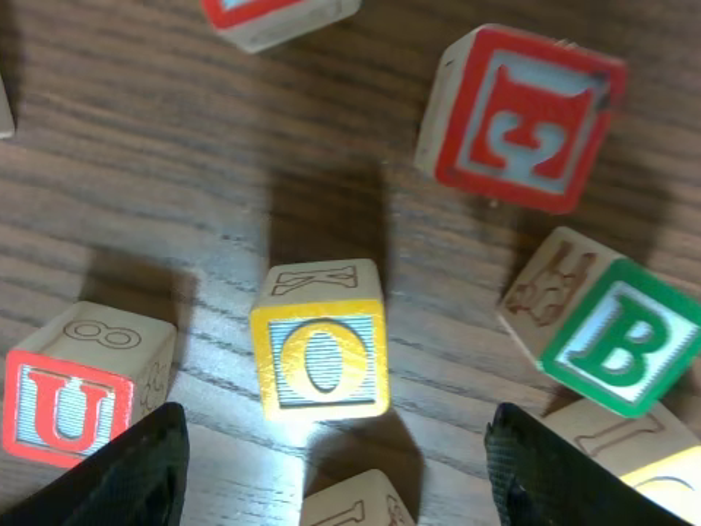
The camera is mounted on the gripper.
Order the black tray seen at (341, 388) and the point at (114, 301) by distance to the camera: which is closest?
No black tray in this image.
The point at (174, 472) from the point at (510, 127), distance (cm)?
9.3 centimeters.
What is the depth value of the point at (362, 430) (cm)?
14.6 centimeters.
